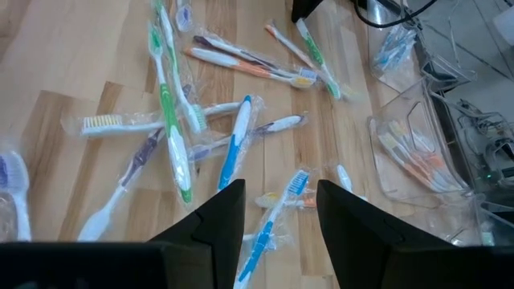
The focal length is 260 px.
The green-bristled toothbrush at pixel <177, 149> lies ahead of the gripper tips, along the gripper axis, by 12.1 cm.
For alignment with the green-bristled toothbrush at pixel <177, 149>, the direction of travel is left.
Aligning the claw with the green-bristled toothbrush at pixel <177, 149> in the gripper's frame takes 8.2 cm left and 3.0 cm down.
